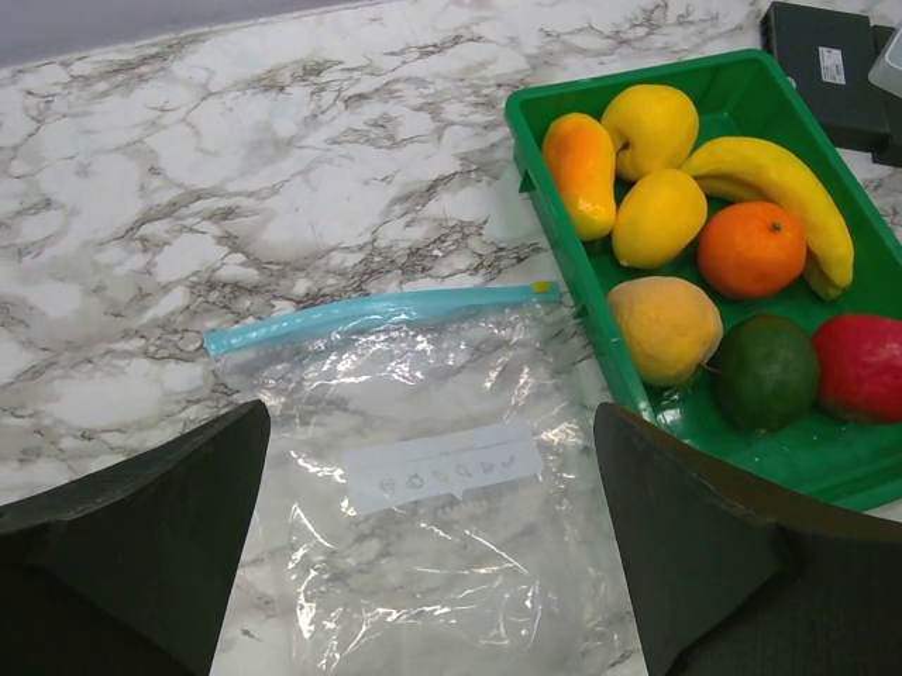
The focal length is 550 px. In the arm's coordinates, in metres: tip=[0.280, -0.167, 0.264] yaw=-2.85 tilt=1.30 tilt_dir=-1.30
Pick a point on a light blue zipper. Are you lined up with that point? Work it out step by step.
Light blue zipper: at (364, 313)
Where the gripper would land if it went straight down: (424, 524)
Gap right in the picture ≈ -0.044 m
Gap up in the picture ≈ 0.131 m
Picture right, in the arm's axes = (cos(yaw), sin(yaw)) = (cos(-2.85), sin(-2.85)) = (-0.958, -0.287)
Picture up, in the arm's axes = (-sin(yaw), cos(yaw)) = (0.287, -0.958)
Move = gap right * picture right + gap up * picture up = -0.044 * (-0.958, -0.287) + 0.131 * (0.287, -0.958) = (0.080, -0.113) m
Target = tip + move = (0.280, -0.167) + (0.080, -0.113) = (0.360, -0.280) m
Length of the move = sqrt(0.080^2 + (-0.113)^2) = 0.138 m
Lined up (within 0.02 m)? 0.138 >= 0.02, so no
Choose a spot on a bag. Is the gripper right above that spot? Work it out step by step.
Bag: at (437, 521)
Where the gripper would land if it went straight down: (424, 524)
Gap right in the picture ≈ 0.009 m
Gap up in the picture ≈ 0.002 m
Picture right, in the arm's axes = (cos(yaw), sin(yaw)) = (cos(-2.85), sin(-2.85)) = (-0.958, -0.287)
Picture up, in the arm's axes = (-sin(yaw), cos(yaw)) = (0.287, -0.958)
Move = gap right * picture right + gap up * picture up = 0.009 * (-0.958, -0.287) + 0.002 * (0.287, -0.958) = (-0.008, -0.004) m
Target = tip + move = (0.280, -0.167) + (-0.008, -0.004) = (0.272, -0.171) m
Length of the move = sqrt((-0.008)^2 + (-0.004)^2) = 0.009 m
Lined up (within 0.02 m)? 0.009 < 0.02, so yes
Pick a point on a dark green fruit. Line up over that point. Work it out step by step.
Dark green fruit: at (765, 366)
Where the gripper would land if it went straight down: (424, 524)
Gap right in the picture ≈ 0.223 m
Gap up in the picture ≈ 0.092 m
Picture right, in the arm's axes = (cos(yaw), sin(yaw)) = (cos(-2.85), sin(-2.85)) = (-0.958, -0.287)
Picture up, in the arm's axes = (-sin(yaw), cos(yaw)) = (0.287, -0.958)
Move = gap right * picture right + gap up * picture up = 0.223 * (-0.958, -0.287) + 0.092 * (0.287, -0.958) = (-0.187, -0.152) m
Target = tip + move = (0.280, -0.167) + (-0.187, -0.152) = (0.093, -0.319) m
Length of the move = sqrt((-0.187)^2 + (-0.152)^2) = 0.241 m
Lined up before moving (within 0.02 m)? 0.241 >= 0.02, so no
